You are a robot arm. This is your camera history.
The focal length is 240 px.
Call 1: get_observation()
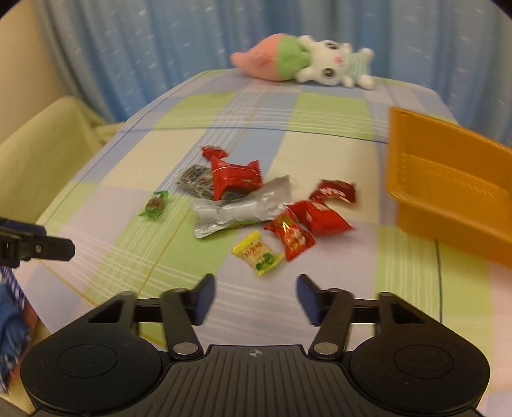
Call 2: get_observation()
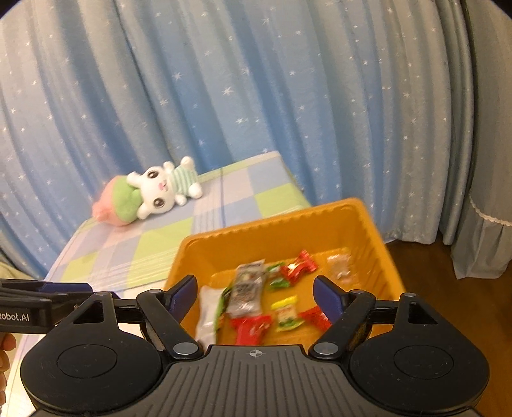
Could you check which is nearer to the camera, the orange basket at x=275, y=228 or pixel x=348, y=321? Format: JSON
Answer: {"value": "pixel x=348, y=321"}
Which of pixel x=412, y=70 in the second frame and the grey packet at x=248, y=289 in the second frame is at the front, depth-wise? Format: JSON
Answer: {"value": "grey packet at x=248, y=289 in the second frame"}
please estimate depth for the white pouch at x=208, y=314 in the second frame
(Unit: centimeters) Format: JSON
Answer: {"value_cm": 28.6}
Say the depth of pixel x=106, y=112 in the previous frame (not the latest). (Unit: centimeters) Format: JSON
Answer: {"value_cm": 106.3}
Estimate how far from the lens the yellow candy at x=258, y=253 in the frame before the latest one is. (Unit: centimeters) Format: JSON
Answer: {"value_cm": 22.1}
